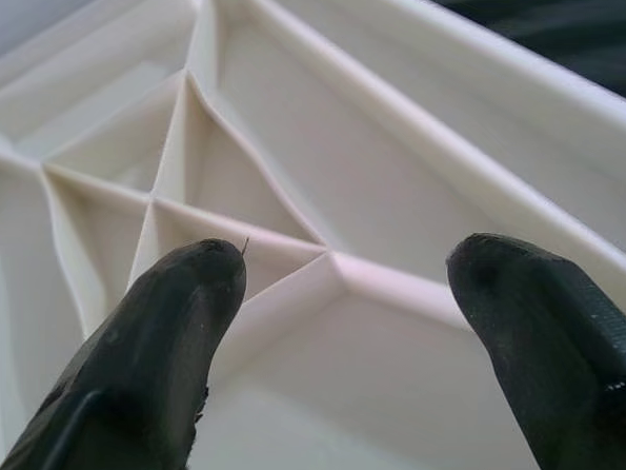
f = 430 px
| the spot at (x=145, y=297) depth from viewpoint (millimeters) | 68 |
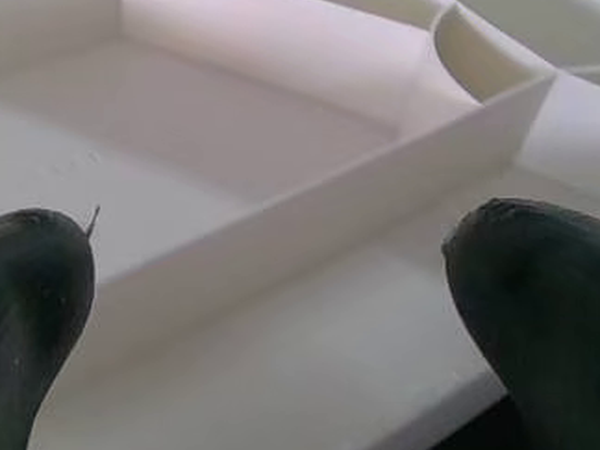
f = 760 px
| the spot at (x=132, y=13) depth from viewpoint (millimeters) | 245 |
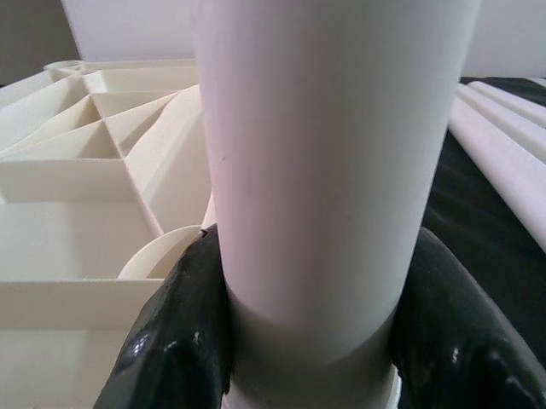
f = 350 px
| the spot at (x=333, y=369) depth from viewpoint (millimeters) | 63 |
